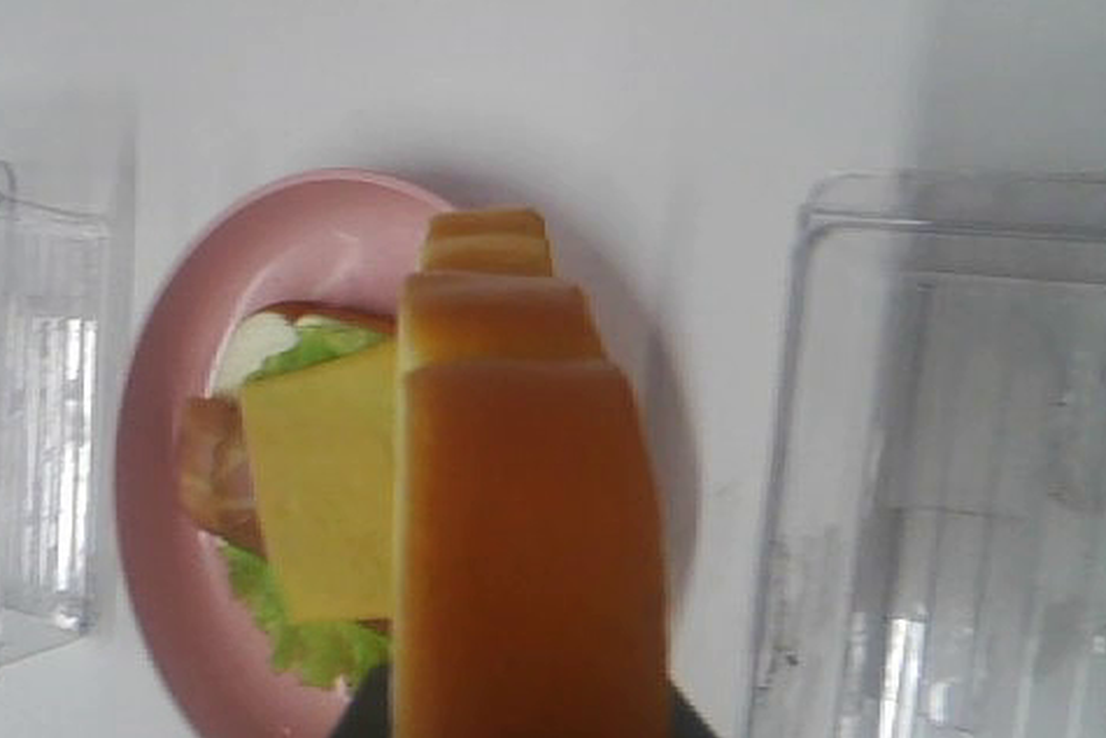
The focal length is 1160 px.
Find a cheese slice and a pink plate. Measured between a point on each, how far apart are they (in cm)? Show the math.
Cheese slice: pixel (320, 422), depth ≈ 35.6 cm
Pink plate: pixel (320, 236), depth ≈ 38.3 cm
Offset in the image plane ≈ 6.2 cm
Depth offset = 38.3 − 35.6 = 2.7 cm
Distance = √(offset in the image plane² + depth offset²) = √(6.2² + 2.7²) = 6.8 cm
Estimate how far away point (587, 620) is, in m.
0.083
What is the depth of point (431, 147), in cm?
37.5
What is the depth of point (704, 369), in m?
0.323
